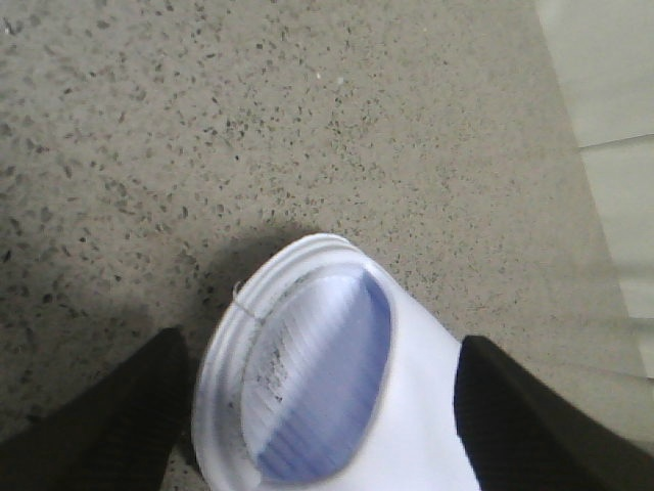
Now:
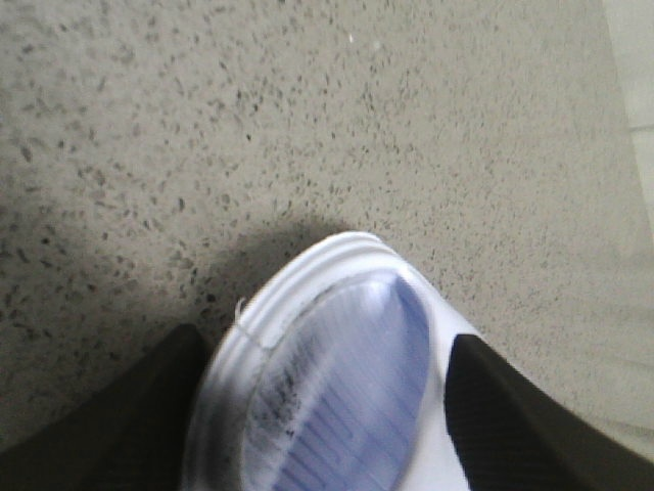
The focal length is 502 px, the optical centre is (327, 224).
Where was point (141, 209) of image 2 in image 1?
[154, 215]
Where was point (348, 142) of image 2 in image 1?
[320, 161]
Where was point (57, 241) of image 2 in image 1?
[91, 240]
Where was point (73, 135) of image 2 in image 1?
[101, 157]
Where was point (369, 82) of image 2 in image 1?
[335, 111]
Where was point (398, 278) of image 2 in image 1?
[365, 273]
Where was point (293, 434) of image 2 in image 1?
[281, 400]
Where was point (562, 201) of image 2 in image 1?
[516, 213]
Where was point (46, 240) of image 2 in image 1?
[83, 239]
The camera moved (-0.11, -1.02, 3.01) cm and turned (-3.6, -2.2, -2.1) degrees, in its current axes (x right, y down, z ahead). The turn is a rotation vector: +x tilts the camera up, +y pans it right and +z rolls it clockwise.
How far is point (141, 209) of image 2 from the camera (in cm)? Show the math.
In image 1: (154, 215)
Lens distortion: small
With the camera's turn undone = (154, 215) rotated by (3.6, 2.2, 2.1) degrees = (176, 178)
Shift in x = 176 − 141 = 35 px
Pixels from centre = 176 − 327 = -151 px
Depth = (focal length × move right − pixels from centre × move ahead) ÷ shift = (502 × (-0.11) − (-151) × 3.01) ÷ 35 = (-55.22 − (-454.51)) ÷ 35 = 399.29 ÷ 35 = 11.4 cm
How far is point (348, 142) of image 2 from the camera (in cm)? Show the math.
In image 1: (320, 161)
Lens distortion: small
With the camera's turn undone = (320, 161) rotated by (3.6, 2.2, 2.1) degrees = (342, 129)
Shift in y = 129 − 142 = -13 px
Pixels from centre = 129 − 224 = -95 px
Depth = (focal length × move down − pixels from centre × move ahead) ÷ shift = (502 × (-1.02) − (-95) × 3.01) ÷ (-13) = (-512.04 − (-285.95)) ÷ (-13) = -226.09 ÷ (-13) = 17.4 cm
